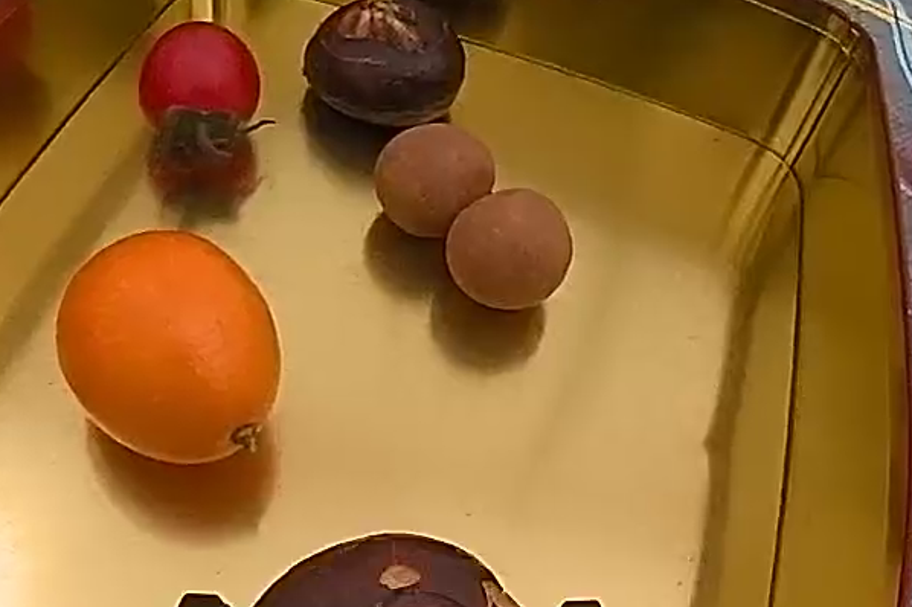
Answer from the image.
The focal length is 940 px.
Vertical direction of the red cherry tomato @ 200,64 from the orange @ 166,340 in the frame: up
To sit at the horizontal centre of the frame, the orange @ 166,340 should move right.
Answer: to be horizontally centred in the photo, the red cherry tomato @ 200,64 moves right.
